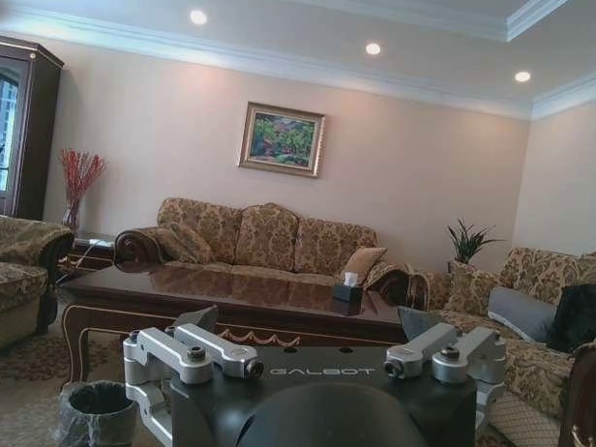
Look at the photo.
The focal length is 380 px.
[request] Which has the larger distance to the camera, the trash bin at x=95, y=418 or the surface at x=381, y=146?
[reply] surface at x=381, y=146
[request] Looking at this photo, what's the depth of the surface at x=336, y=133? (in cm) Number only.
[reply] 388
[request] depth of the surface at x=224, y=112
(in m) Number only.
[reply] 3.76
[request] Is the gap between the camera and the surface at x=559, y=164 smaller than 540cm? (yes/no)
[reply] Yes
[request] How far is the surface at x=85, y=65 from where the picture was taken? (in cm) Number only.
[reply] 361
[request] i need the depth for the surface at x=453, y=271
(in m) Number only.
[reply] 2.70
